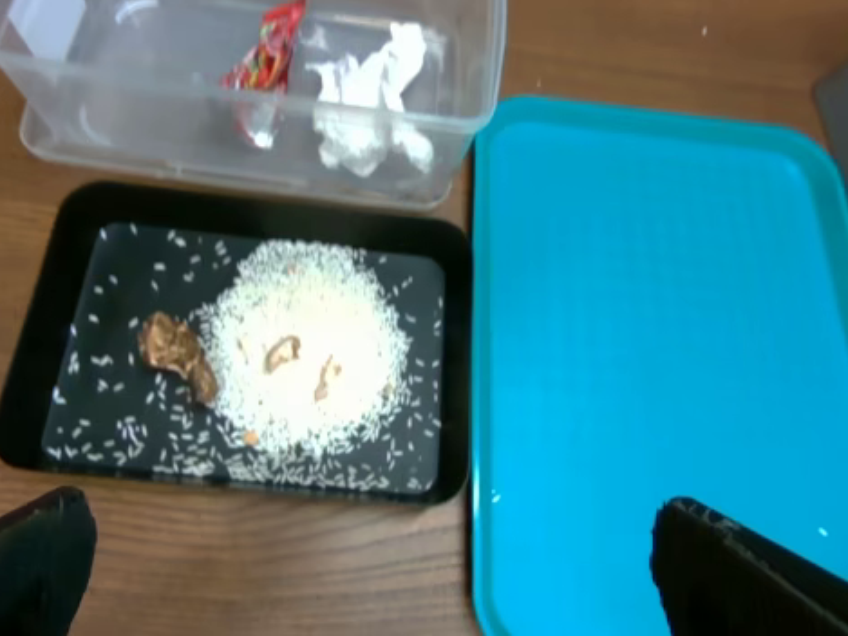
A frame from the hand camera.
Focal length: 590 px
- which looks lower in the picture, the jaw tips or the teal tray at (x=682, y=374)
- The jaw tips are lower in the picture.
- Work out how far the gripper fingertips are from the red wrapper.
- About 38.8 cm straight-line.
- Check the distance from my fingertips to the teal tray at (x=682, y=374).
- I estimate 38.4 cm.
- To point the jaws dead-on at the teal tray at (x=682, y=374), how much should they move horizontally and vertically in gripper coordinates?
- It's 21.6 cm right and 14.9 cm down.
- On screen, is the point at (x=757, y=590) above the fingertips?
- No.
